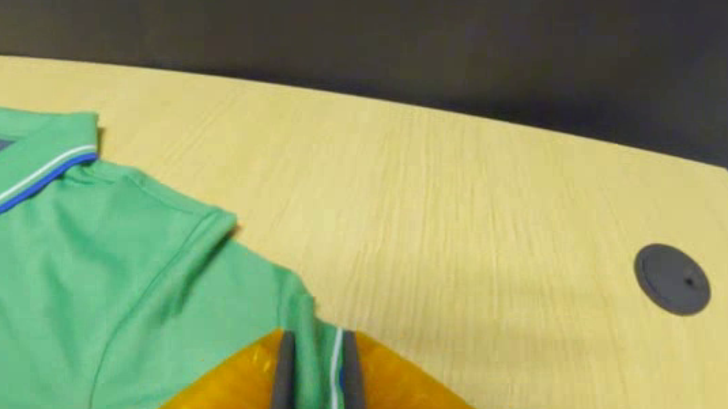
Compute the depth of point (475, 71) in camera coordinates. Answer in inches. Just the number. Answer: 11.5
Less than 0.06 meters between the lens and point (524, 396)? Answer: No.
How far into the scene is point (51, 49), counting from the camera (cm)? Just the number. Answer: 31.1
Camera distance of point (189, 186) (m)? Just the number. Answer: 0.212
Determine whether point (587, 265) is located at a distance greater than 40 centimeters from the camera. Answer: No.
